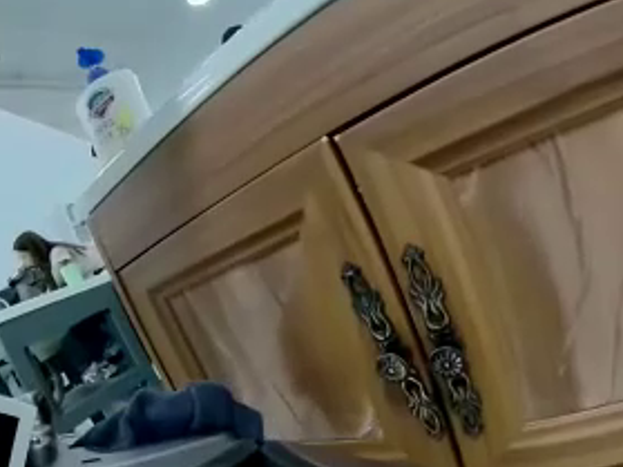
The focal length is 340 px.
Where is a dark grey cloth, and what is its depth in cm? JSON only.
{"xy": [199, 410], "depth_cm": 20.1}
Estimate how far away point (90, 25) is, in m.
3.781
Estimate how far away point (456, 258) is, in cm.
18.5
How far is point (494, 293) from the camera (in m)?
0.183
